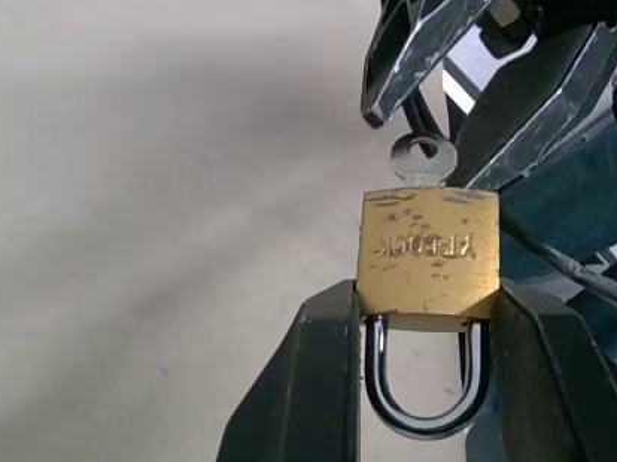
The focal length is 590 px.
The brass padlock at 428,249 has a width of 22 mm.
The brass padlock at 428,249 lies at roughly 97 mm from the camera.
